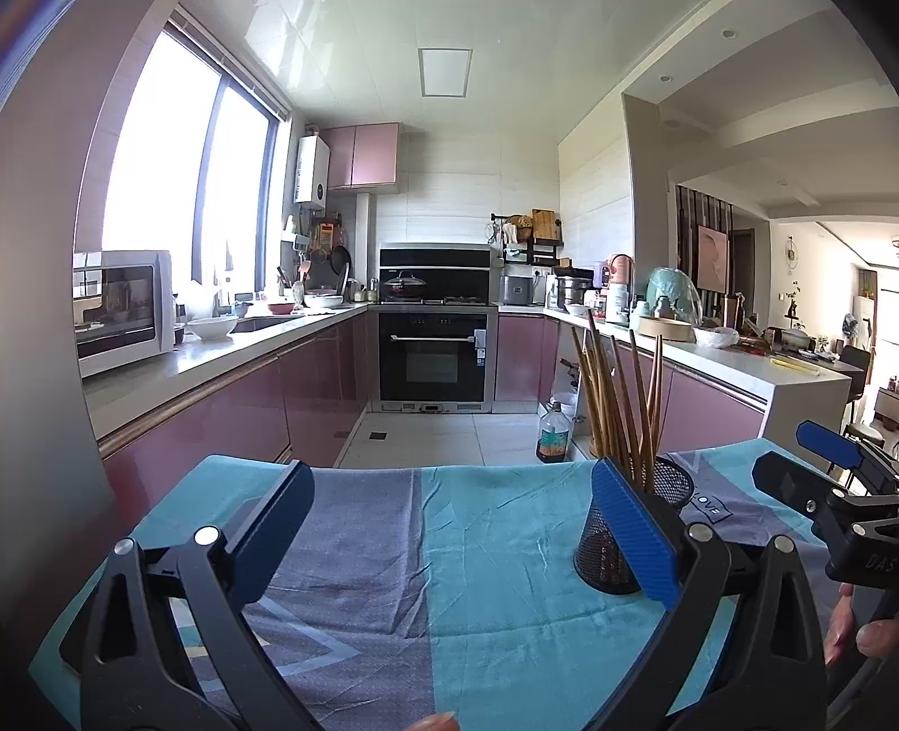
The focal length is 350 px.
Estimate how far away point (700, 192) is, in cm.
245.3
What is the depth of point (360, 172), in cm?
225.4
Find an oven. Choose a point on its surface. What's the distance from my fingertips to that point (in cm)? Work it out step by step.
Where the fingertips would meet: pixel (451, 454), depth: about 13.1 cm
Oven: pixel (435, 351), depth: about 233.6 cm
Forward = object depth - fingertip depth = 233.6 - 13.1 = 220.5 cm
Right of the fingertips: about -10.8 cm
Down from the fingertips: about -11.6 cm
Distance = sqrt(forward^2 + right^2 + down^2) = sqrt(220.5^2 + (-10.8)^2 + (-11.6)^2) = 221.1 cm
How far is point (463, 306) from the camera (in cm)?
227.3
